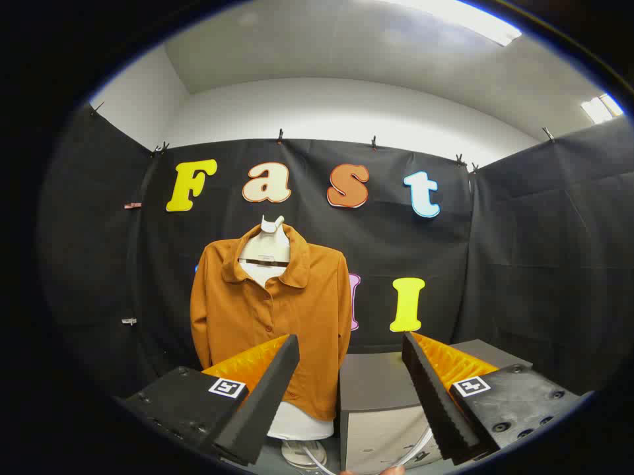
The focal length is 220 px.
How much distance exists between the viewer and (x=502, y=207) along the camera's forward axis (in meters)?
0.79

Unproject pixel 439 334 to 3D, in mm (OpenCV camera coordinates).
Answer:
(631, 599, 903)

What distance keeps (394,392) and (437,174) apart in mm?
1163

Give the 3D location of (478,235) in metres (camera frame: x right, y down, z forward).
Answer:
(0.853, -0.020, 0.922)

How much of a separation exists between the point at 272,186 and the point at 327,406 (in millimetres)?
988

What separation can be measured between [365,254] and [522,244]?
762mm

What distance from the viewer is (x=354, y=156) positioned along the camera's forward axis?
39.79 inches

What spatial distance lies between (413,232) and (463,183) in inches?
20.06

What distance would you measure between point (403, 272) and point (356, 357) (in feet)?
1.75

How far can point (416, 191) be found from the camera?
970 millimetres

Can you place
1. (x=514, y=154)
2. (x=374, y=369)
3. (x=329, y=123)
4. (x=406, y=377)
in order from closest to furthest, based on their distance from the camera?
(x=406, y=377) → (x=374, y=369) → (x=514, y=154) → (x=329, y=123)

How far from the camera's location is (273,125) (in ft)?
3.70

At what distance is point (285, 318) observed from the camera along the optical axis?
1.619 ft

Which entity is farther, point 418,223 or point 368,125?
point 368,125

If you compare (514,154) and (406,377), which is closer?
(406,377)

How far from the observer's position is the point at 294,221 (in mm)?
943

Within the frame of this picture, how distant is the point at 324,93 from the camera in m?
1.21

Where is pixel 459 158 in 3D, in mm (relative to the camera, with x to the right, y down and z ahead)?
(857, -588, 1051)

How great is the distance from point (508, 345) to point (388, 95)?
78.84 inches

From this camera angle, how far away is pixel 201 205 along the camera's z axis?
3.047ft

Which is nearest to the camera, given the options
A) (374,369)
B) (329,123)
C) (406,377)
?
(406,377)

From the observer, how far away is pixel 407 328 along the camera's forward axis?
2.946 ft

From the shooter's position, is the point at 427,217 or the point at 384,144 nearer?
the point at 427,217
